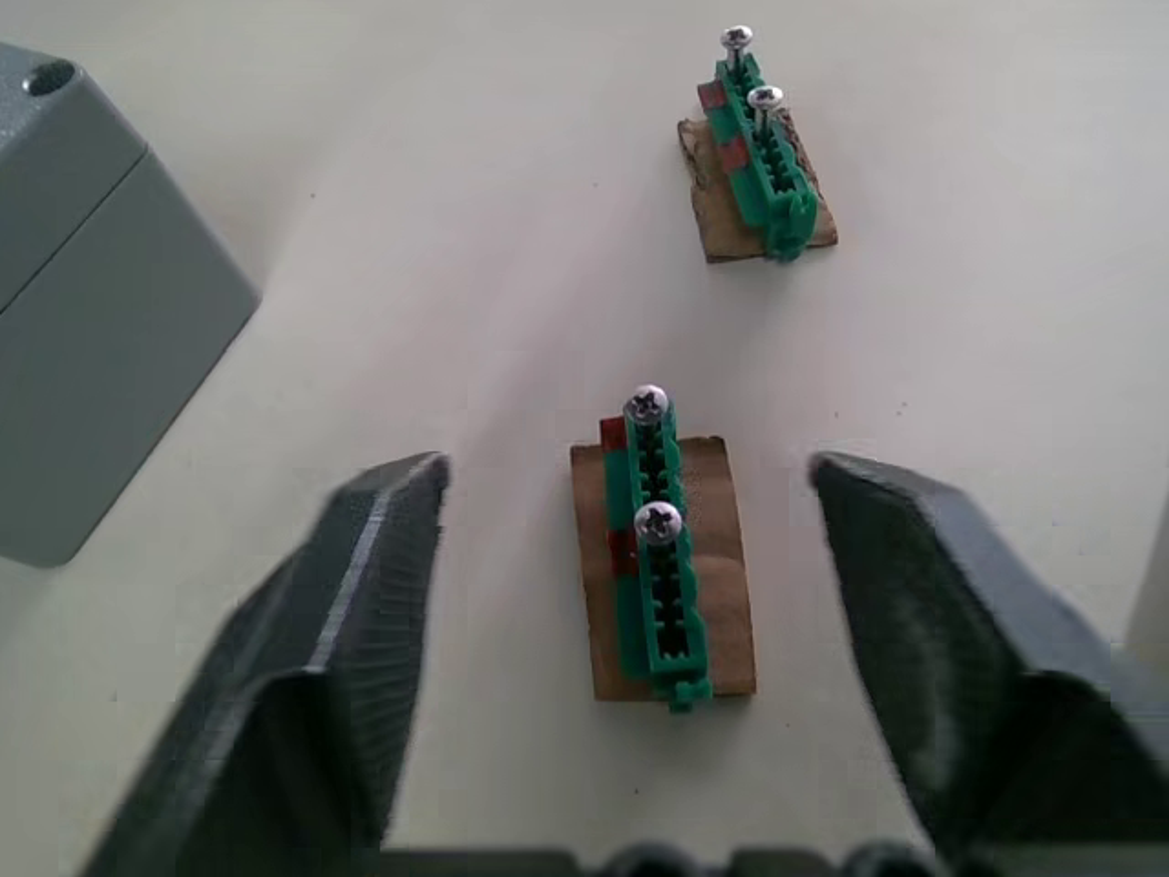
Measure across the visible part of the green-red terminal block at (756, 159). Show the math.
Real span ≈ 1.3 cm
Edge pixels: (728, 173), (789, 145)
Span in the image = √((789 - 728)² + (173 - 145)²) = 67 px
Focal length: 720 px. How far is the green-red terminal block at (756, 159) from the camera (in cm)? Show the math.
Depth = focal length · real span / span in the image = 720 · 1.3 / 67 = 14.0 cm
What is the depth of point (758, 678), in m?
0.110
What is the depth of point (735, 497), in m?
0.115
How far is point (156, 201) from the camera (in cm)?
12.7
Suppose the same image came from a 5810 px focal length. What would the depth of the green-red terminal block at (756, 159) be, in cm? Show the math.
Depth = focal length · real span / span in the image = 5810 · 1.3 / 67 = 112.7 cm
